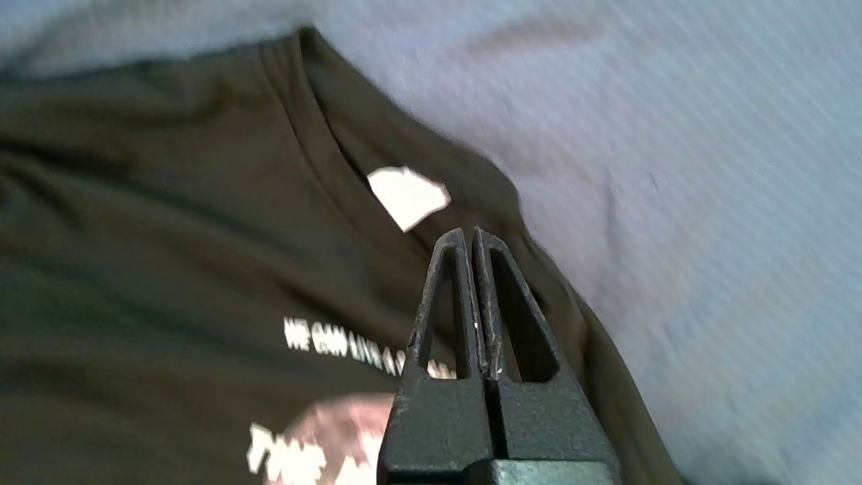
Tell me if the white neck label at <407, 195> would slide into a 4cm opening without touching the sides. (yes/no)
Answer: Yes
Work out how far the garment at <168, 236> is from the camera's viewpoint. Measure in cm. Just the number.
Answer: 19
